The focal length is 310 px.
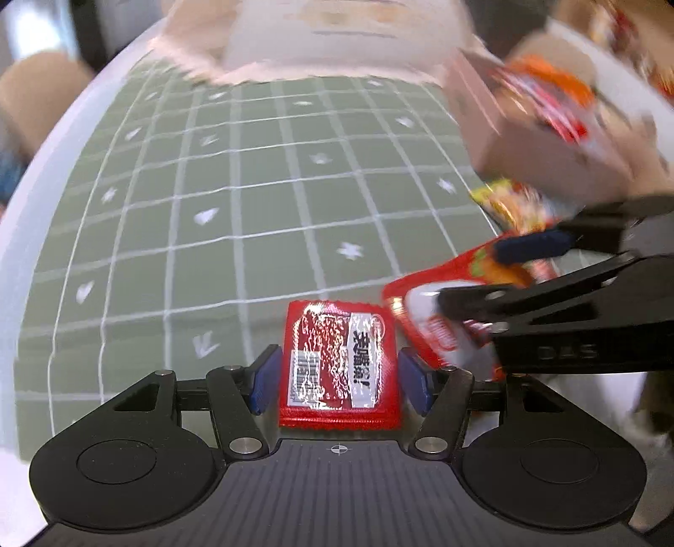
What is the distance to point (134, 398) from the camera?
0.071 metres

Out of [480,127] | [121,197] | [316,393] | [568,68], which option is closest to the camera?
[316,393]

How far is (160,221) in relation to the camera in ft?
0.670

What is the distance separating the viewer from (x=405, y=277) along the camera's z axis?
193mm

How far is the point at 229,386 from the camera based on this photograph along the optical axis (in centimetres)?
8.5

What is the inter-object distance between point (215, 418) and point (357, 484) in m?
0.040

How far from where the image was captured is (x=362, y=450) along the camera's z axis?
6.0cm

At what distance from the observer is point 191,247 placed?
195 mm

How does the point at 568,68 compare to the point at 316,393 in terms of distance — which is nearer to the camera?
the point at 316,393

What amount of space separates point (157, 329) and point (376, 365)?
0.127 m

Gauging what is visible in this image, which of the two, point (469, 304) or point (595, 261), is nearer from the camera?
point (469, 304)

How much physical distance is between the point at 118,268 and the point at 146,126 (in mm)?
197

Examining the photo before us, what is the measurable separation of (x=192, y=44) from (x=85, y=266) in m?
0.494

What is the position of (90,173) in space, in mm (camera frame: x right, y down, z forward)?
(-251, -105, 231)

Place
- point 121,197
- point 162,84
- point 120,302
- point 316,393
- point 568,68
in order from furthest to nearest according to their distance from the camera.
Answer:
point 568,68, point 162,84, point 121,197, point 120,302, point 316,393

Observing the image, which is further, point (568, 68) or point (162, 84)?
point (568, 68)

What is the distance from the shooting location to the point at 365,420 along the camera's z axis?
0.128 meters

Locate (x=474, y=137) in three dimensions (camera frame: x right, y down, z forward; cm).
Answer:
(13.3, -13.6, 26.4)

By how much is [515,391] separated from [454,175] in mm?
227

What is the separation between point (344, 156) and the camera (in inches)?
10.09

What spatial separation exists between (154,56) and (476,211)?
62.6 centimetres

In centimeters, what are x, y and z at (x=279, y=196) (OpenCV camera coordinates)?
(-4.4, -6.0, 22.6)

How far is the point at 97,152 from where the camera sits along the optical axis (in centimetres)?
24.9
